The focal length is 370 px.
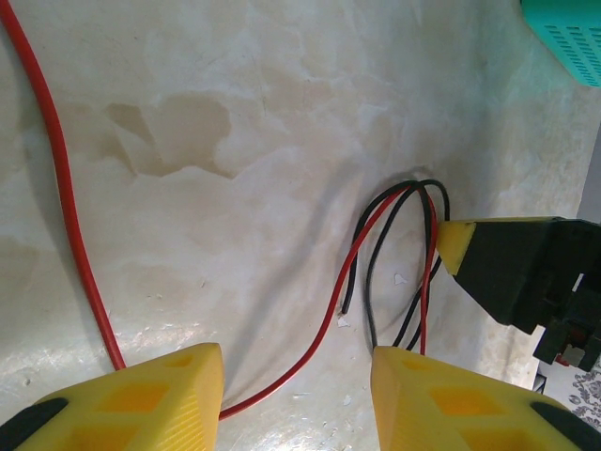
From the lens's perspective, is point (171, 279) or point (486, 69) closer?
point (171, 279)

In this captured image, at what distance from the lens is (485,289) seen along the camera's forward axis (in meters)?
0.203

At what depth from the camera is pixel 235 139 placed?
13.2 cm

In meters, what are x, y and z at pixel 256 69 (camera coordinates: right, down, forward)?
(-0.013, -0.057, 0.132)

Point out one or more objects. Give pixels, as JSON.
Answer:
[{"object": "red cable", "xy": [324, 324]}]

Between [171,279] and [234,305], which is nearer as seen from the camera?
[171,279]

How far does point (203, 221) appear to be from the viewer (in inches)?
5.13

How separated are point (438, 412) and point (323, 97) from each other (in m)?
0.128

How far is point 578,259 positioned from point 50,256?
0.714 ft

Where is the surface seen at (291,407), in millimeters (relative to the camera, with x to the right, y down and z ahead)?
(-1, 89, 184)

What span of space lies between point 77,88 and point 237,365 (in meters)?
0.115

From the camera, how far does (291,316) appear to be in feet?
0.558

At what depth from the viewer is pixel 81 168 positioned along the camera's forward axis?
102 millimetres

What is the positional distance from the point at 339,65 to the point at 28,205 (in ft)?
0.414

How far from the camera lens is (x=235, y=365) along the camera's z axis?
15.4 centimetres

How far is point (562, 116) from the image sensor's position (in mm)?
377

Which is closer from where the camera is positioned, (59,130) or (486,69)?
(59,130)

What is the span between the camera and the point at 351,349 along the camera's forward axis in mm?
208
